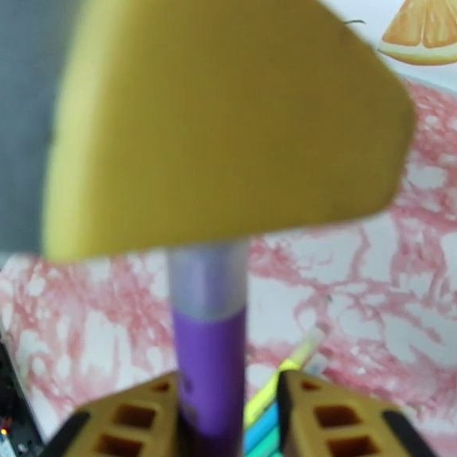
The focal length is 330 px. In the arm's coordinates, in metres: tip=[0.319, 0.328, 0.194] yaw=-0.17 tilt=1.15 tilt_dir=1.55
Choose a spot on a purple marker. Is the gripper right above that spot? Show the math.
Purple marker: pixel (220, 362)
Going straight down, the gripper lands at: (246, 388)
Gap right in the picture ≈ 0.009 m (measured in the arm's xy plane; from this camera angle, the point appears left of the landing spot)
Gap up in the picture ≈ -0.001 m
Picture right, in the arm's axes = (cos(yaw), sin(yaw)) = (cos(-0.17), sin(-0.17)) = (0.986, -0.169)
Picture up, in the arm's axes = (-sin(yaw), cos(yaw)) = (0.169, 0.986)
Move = gap right · picture right + gap up · picture up = 0.009 · (0.986, -0.169) + (-0.001) · (0.169, 0.986) = (0.009, -0.003) m
Target = tip + move = (0.319, 0.328) + (0.009, -0.003) = (0.328, 0.325) m
Distance to move = √(0.009² + (-0.003)²) = 0.009 m
Lined up (within 0.02 m)? 0.009 < 0.02, so yes
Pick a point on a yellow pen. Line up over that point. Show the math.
Yellow pen: pixel (305, 350)
Going straight down, the gripper lands at: (246, 388)
Gap right in the picture ≈ -0.004 m
Gap up in the picture ≈ 0.057 m
Picture right, in the arm's axes = (cos(yaw), sin(yaw)) = (cos(-0.17), sin(-0.17)) = (0.986, -0.169)
Picture up, in the arm's axes = (-sin(yaw), cos(yaw)) = (0.169, 0.986)
Move = gap right · picture right + gap up · picture up = -0.004 · (0.986, -0.169) + 0.057 · (0.169, 0.986) = (0.006, 0.057) m
Target = tip + move = (0.319, 0.328) + (0.006, 0.057) = (0.325, 0.385) m
Distance to move = √(0.006² + 0.057²) = 0.057 m
Lined up already (within 0.02 m)? 0.057 ≥ 0.02, so no
